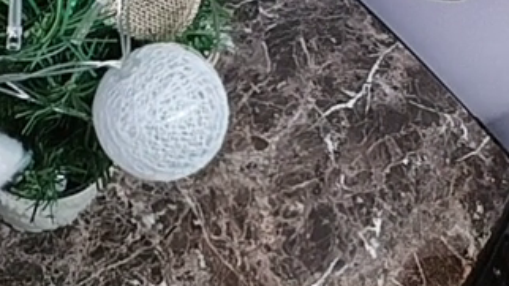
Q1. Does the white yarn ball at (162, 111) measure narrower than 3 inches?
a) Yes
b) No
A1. a

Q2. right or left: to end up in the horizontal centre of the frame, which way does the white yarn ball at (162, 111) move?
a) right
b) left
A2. a

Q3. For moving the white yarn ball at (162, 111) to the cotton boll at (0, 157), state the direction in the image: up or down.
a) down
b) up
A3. a

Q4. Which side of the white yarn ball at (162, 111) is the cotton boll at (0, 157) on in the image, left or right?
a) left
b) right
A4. a

